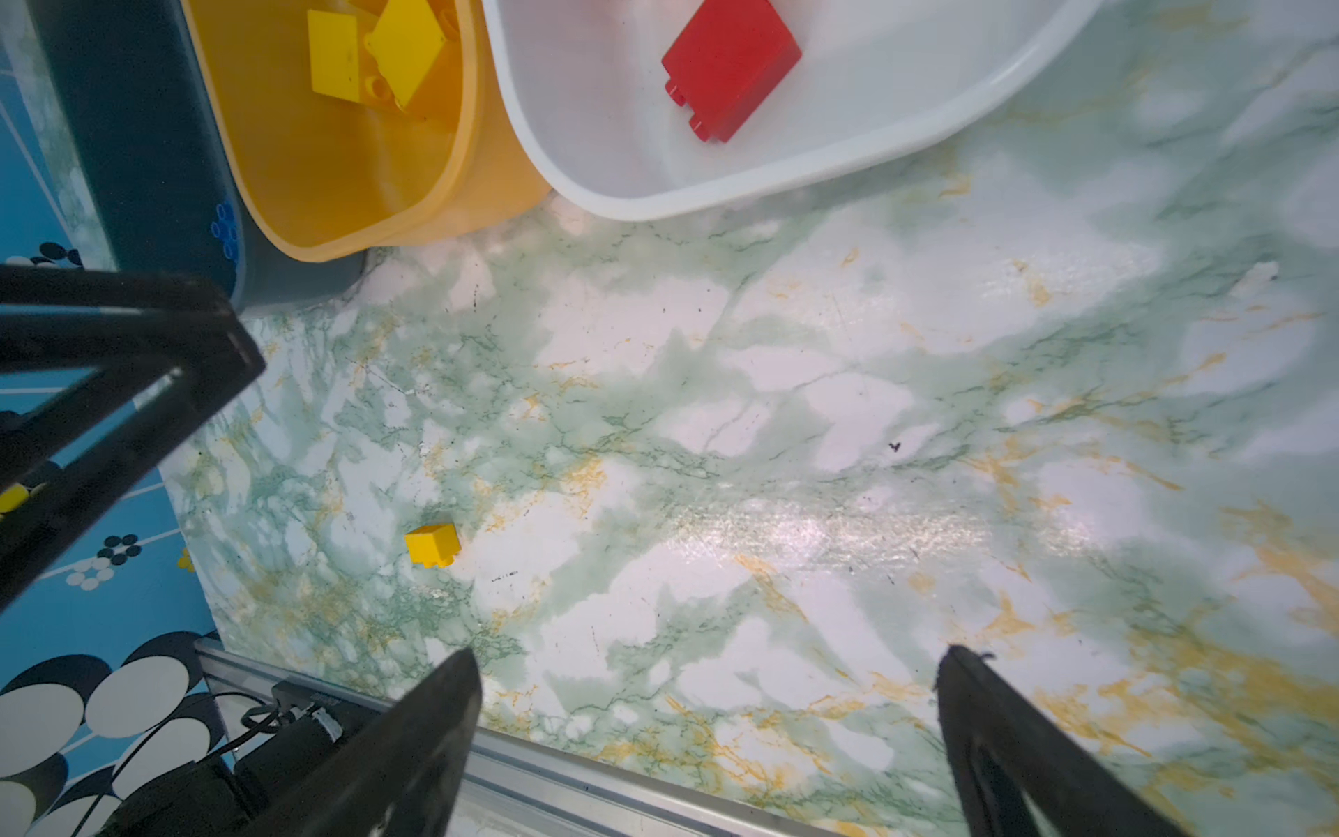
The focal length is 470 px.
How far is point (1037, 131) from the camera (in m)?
0.144
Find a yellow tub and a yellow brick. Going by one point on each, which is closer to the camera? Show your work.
Yellow tub: pixel (351, 178), depth ~ 25.1 cm
Yellow brick: pixel (434, 542), depth ~ 30.0 cm
Comparison: 25.1 < 30.0
Answer: yellow tub
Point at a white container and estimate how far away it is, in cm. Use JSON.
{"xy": [909, 68], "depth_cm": 15.2}
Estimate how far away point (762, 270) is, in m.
0.189
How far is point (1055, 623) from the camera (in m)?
0.171
